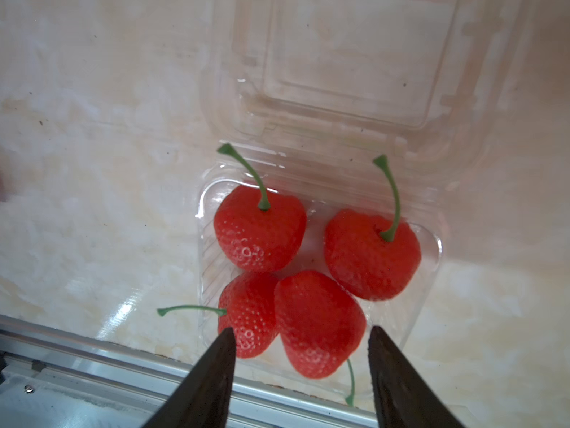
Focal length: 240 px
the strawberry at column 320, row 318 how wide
approximately 3.7 centimetres

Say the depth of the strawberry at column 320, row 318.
approximately 10.1 centimetres

